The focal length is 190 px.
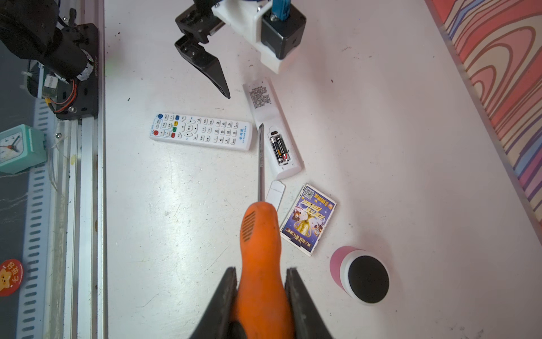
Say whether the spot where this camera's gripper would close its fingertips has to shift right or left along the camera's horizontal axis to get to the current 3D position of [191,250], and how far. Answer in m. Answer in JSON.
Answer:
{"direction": "left", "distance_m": 0.111}

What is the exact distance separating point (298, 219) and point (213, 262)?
0.15 metres

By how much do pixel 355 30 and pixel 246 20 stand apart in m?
0.33

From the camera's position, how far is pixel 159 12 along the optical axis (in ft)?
1.37

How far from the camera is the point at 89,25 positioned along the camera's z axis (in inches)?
15.61

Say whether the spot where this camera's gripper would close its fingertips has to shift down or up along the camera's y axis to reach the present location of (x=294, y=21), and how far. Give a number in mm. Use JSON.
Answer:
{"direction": "up", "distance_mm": 181}

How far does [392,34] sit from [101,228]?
659mm

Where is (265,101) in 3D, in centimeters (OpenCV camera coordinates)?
(0.8, -11.7, 34.8)

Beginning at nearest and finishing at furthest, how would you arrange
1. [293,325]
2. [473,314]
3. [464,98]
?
1. [293,325]
2. [473,314]
3. [464,98]

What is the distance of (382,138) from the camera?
350 millimetres

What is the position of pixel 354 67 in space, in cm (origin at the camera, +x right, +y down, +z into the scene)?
(19.1, -19.3, 38.3)

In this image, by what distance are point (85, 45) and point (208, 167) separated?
356mm

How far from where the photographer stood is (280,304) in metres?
0.07

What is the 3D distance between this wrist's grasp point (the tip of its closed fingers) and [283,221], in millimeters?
229

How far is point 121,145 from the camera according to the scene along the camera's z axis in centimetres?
35.0

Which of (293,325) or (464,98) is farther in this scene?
(464,98)

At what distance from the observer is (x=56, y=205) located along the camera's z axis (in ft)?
1.06

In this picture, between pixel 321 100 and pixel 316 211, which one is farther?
pixel 321 100

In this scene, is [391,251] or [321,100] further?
[321,100]

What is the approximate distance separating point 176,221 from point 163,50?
0.33 meters

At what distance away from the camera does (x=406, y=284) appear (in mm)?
297

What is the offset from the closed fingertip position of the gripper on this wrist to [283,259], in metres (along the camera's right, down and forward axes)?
(0.038, 0.085, 0.211)

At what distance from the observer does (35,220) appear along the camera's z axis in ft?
1.04

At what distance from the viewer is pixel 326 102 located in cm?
36.7

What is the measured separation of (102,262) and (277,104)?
15.17 inches

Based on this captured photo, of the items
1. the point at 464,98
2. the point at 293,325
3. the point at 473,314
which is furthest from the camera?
the point at 464,98

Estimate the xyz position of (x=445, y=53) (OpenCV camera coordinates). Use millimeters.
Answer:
(380, -224, 390)
